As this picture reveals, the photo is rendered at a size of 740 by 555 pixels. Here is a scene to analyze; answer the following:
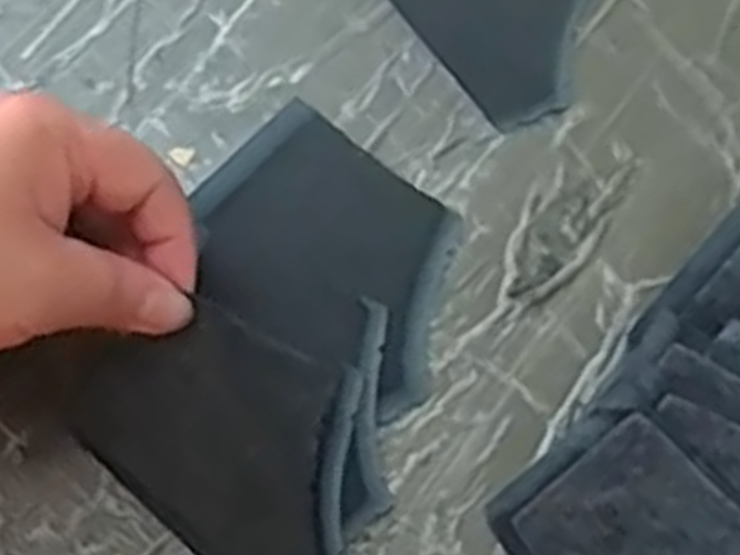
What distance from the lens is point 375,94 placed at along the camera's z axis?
424mm

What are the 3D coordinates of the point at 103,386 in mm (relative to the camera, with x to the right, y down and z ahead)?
(-86, 34, 388)

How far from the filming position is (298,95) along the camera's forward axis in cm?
42.4

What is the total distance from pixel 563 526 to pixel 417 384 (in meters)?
0.065

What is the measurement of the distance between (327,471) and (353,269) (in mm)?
69

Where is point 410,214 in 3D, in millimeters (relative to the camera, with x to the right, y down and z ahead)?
(14, -23, 411)

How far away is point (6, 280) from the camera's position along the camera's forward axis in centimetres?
32.1

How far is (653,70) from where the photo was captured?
0.426m

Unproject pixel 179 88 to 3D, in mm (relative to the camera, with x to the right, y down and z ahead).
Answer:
(-68, -69, 426)

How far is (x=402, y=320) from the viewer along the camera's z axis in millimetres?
398

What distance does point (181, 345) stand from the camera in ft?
1.212

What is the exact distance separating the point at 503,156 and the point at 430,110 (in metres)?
0.032

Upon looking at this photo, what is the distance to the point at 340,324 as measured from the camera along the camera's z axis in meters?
0.399

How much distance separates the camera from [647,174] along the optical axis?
41.4 cm

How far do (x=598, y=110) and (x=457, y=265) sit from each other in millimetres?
78

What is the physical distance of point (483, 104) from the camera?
0.423m
